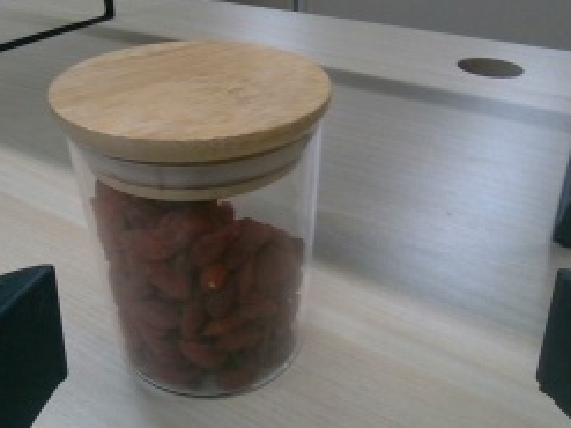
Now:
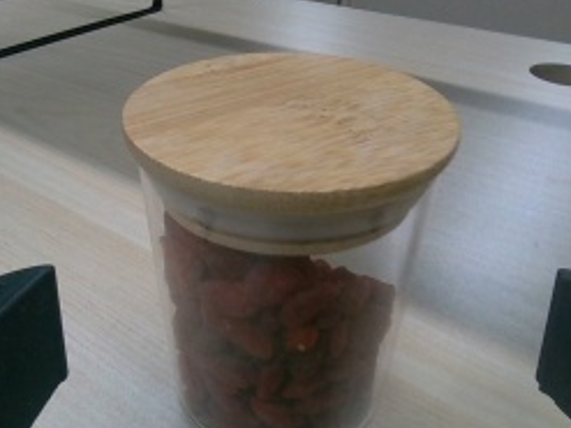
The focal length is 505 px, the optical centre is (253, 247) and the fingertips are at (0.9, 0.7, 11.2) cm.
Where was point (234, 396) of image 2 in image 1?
[163, 338]
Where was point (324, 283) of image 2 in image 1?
[226, 225]
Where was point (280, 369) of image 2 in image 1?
[199, 308]
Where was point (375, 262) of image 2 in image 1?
[277, 213]
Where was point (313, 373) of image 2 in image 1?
[227, 310]
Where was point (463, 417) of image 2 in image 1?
[374, 356]
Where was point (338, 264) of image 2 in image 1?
[243, 216]
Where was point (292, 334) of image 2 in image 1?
[203, 273]
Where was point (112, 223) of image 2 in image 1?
[63, 210]
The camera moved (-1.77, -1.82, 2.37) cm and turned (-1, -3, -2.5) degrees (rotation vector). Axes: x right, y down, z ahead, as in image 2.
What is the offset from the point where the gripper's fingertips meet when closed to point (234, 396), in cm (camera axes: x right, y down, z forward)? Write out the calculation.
Match in image 1: (163, 338)
Lens distortion: small
With the camera's turn undone = (163, 338) rotated by (1, 3, 2.5) degrees = (187, 325)
Shift in y = 325 − 396 = -71 px
Pixels from centre = 325 − 247 = 78 px
Depth = (focal length × move down − pixels from centre × move ahead) / shift = (505 × (-1.82) − 78 × 2.37) / (-71) = (-919.1 − 184.86) / (-71) = -1103.96 / (-71) = 15.5 cm
Right of the camera = (x − centre x) × depth / focal length = (234 − 253) × 15.5 / 505 = -0.6 cm
Down from the camera = (y − centre y) × depth / focal length = (396 − 247) × 15.5 / 505 = 4.6 cm
Offset = (right, down, depth) − fingertips = (-0.6, 4.6, 15.5) − (0.9, 0.7, 11.2) = (-1.5, 3.9, 4.3) cm
Would closing now pinch that exact spot? no
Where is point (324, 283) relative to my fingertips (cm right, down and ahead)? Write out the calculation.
Match in image 1: (226, 225)
Lens distortion: small
With the camera's turn undone = (226, 225) rotated by (1, 3, 2.5) degrees = (254, 216)
Shift in x = 254 − 324 = -70 px
Pixels from centre = 254 − 253 = 1 px
Depth = (focal length × move right − pixels from centre × move ahead) / shift = (505 × (-1.77) − 1 × 2.37) / (-70) = (-893.85 − 2.37) / (-70) = -896.22 / (-70) = 12.8 cm
Right of the camera = (x − centre x) × depth / focal length = (324 − 253) × 12.8 / 505 = 1.8 cm
Down from the camera = (y − centre y) × depth / focal length = (283 − 247) × 12.8 / 505 = 0.9 cm
Offset = (right, down, depth) − fingertips = (1.8, 0.9, 12.8) − (0.9, 0.7, 11.2) = (0.9, 0.2, 1.6) cm
Would closing now pinch that exact spot? maybe
